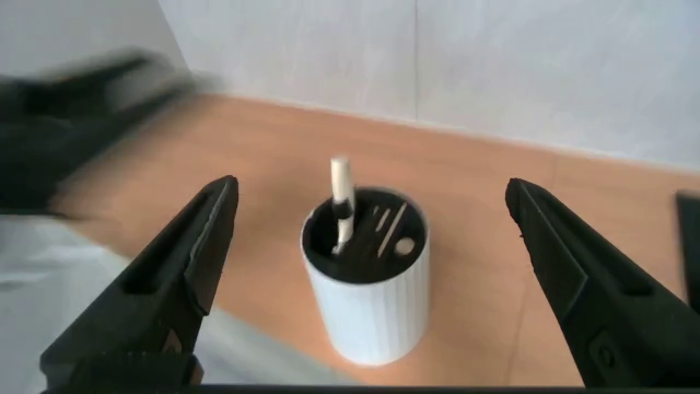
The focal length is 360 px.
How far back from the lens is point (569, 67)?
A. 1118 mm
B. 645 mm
B. 645 mm
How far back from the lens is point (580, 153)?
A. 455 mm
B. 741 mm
B. 741 mm
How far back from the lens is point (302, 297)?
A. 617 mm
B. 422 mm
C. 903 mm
A. 617 mm
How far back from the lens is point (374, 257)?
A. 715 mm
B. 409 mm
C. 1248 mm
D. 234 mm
B. 409 mm
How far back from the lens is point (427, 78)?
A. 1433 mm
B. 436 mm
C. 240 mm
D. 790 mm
D. 790 mm
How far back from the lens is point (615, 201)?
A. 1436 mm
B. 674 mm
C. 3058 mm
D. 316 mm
B. 674 mm
